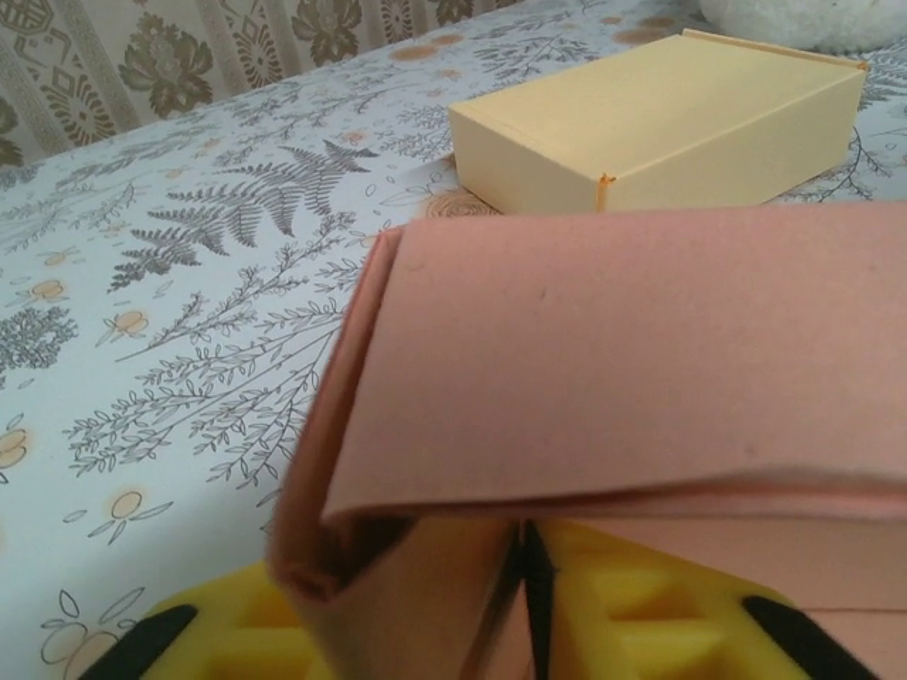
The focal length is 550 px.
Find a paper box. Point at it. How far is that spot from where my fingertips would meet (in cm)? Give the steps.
Where the fingertips would meet: pixel (468, 542), depth ≈ 9.4 cm
Paper box: pixel (695, 119), depth ≈ 21.5 cm
Forward = object depth - fingertip depth = 21.5 - 9.4 = 12.1 cm
Right of the fingertips ≈ 9.1 cm
Down from the fingertips ≈ -12.1 cm
Total distance = √(forward² + right² + down²) = √(12.1² + 9.1² + (-12.1)²) = 19.4 cm
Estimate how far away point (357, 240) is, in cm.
25.1
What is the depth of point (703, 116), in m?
0.216
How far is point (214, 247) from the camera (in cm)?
25.9
